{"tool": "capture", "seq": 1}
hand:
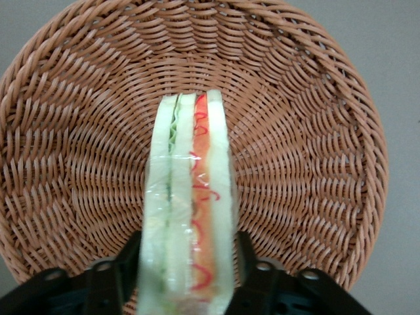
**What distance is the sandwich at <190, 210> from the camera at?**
14.2 cm

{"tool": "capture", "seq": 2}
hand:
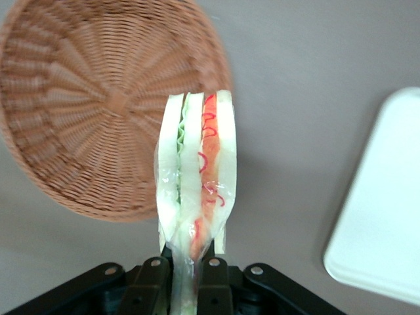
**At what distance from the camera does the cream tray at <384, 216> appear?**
33.6 cm

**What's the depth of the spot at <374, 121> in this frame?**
31.6 cm

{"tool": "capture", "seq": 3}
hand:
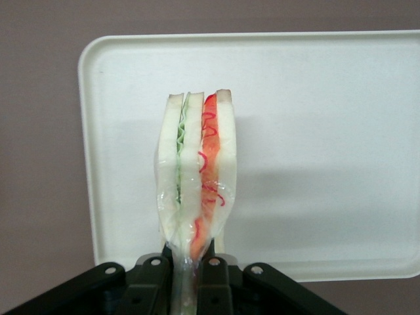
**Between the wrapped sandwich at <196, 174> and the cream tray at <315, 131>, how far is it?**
19.0 cm

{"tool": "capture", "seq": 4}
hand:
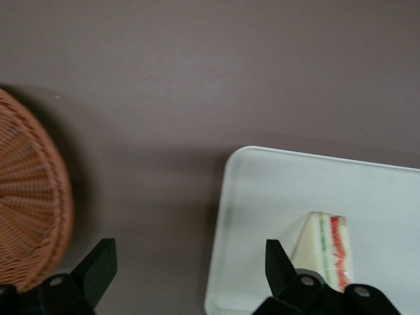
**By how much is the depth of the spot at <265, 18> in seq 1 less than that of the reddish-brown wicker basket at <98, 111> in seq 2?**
17.9 cm

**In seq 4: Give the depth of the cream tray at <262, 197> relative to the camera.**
34.7 cm

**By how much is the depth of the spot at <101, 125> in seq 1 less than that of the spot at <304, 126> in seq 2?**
10.9 cm

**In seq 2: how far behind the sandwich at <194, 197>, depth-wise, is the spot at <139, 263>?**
26.4 cm

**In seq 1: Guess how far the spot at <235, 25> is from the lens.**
17.8 cm

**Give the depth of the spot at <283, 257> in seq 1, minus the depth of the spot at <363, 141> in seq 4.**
-10.5 cm

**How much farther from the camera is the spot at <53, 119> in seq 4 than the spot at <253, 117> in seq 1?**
10.6 cm

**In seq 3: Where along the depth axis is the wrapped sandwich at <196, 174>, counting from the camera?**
13.1 cm

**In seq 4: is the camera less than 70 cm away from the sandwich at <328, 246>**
Yes

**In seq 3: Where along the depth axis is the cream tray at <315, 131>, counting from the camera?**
27.3 cm

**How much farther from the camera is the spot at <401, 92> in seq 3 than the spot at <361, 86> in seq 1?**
10.0 cm

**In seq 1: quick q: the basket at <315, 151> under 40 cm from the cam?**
Yes

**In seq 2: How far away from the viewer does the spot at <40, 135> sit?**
34.4 cm

